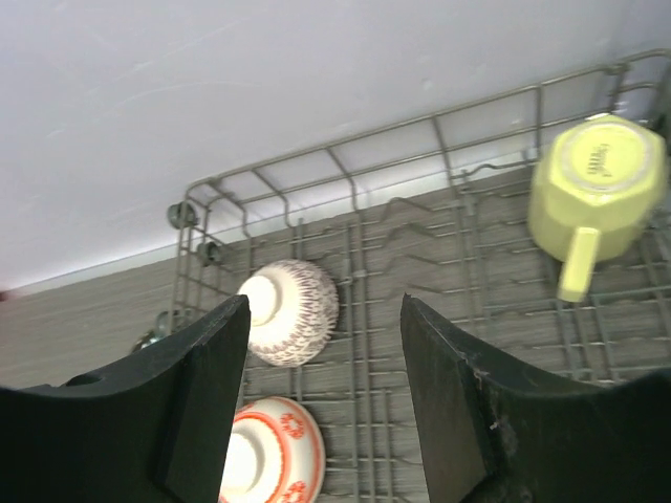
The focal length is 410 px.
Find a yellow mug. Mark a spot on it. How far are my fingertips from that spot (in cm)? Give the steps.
Where the fingertips would meet: pixel (323, 305), depth: about 14.9 cm
Yellow mug: pixel (602, 173), depth: about 25.2 cm
Forward = object depth - fingertip depth = 25.2 - 14.9 = 10.3 cm
Right of the fingertips: about 17.1 cm
Down from the fingertips: about -6.9 cm
Straight-line distance = sqrt(forward^2 + right^2 + down^2) = sqrt(10.3^2 + 17.1^2 + (-6.9)^2) = 21.1 cm
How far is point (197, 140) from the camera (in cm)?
37.9
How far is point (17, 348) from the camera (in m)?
0.631
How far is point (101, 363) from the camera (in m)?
0.547
